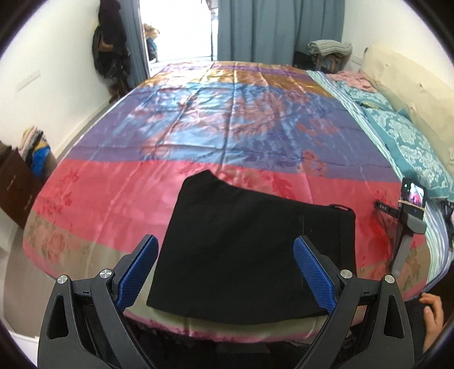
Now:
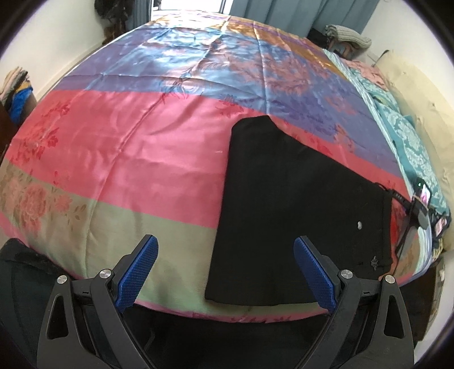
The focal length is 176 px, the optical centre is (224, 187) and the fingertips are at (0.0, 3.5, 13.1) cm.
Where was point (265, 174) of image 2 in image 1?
[195, 221]
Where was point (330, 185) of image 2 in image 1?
[259, 221]
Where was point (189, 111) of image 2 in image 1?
[157, 175]
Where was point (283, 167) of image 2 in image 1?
[212, 212]
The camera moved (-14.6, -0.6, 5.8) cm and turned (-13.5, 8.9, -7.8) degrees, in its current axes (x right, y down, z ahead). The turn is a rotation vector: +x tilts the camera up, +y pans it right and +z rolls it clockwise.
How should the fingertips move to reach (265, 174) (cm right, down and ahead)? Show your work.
In image 1: (195, 221)
Lens distortion: small
Corrected for the turn = (195, 221) rotated by (13.5, -8.9, 7.8) degrees = (165, 173)
Parallax in x = 165 - 265 = -100 px
Pixels from centre = 165 - 224 = -59 px
Depth = (focal length * move right - pixels from centre * move ahead) / parallax = (176 * (-14.6) - (-59) * 5.8) / (-100) = (-2569.6 - (-342.2)) / (-100) = -2227.4 / (-100) = 22.3 cm
Right of the camera = (x - centre x) * depth / focal length = (265 - 224) * 22.3 / 176 = 5.2 cm
Down from the camera = (y - centre y) * depth / focal length = (174 - 187) * 22.3 / 176 = -1.6 cm
From the fingertips = (right, down, depth) - fingertips = (5.2, -1.6, 22.3) - (0.0, 3.5, 13.1) = (5.2, -5.1, 9.2) cm
Would closing now pinch that exact spot? no
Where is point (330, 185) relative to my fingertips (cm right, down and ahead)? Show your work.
In image 1: (259, 221)
Lens distortion: too large to triangulate
Depth: about 22.1 cm
Right of the camera: about 15.2 cm
Down from the camera: about -0.3 cm
From the fingertips = (right, down, depth) - fingertips = (15.2, -0.3, 22.1) - (0.0, 3.5, 13.1) = (15.2, -3.8, 9.0) cm
Would closing now pinch that exact spot? no
